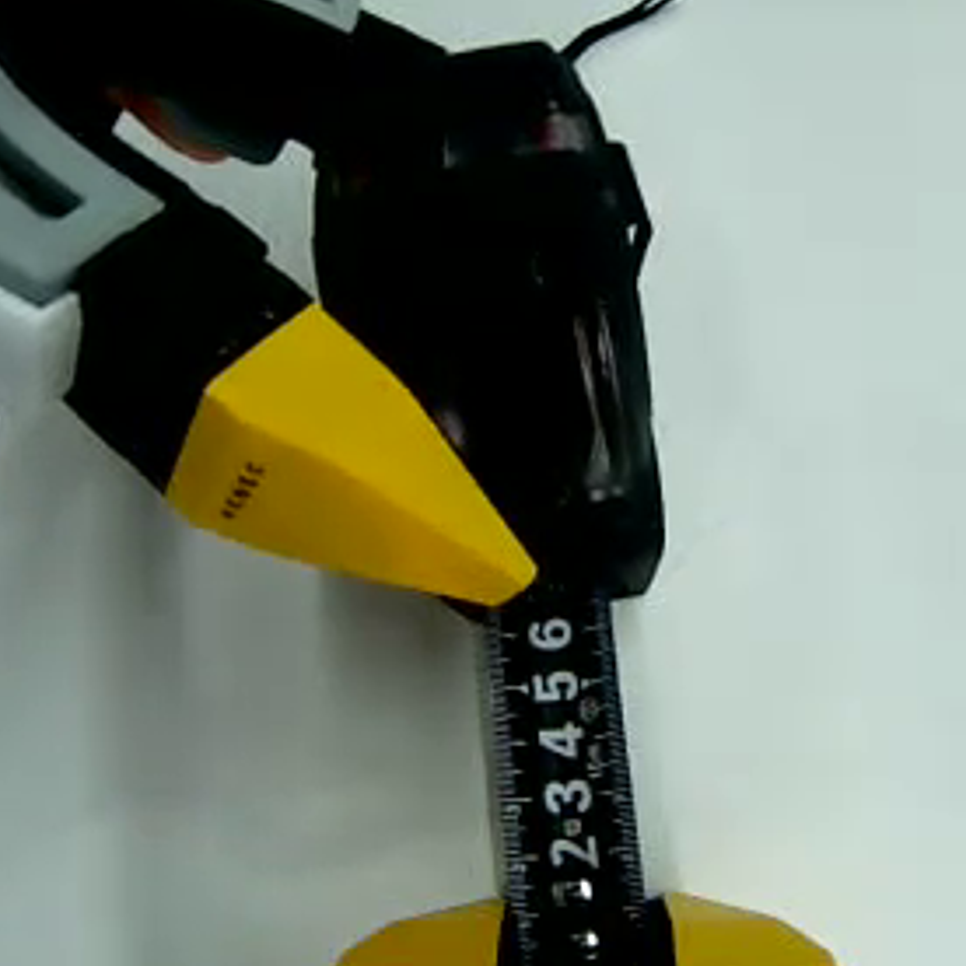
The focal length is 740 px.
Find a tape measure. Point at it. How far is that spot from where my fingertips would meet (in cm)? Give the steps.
Where the fingertips would meet: pixel (614, 891), depth ≈ 12.5 cm
Tape measure: pixel (561, 782), depth ≈ 11.9 cm
Ahead = object depth − fingertip depth = 11.9 − 12.5 = -0.6 cm
Right of the fingertips ≈ -0.9 cm
Down from the fingertips ≈ -2.4 cm
Straight-line distance = √(ahead² + right² + down²) = √((-0.6)² + (-0.9)² + (-2.4)²) = 2.6 cm
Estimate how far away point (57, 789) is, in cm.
13.6
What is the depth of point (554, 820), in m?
0.117
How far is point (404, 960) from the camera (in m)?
0.083
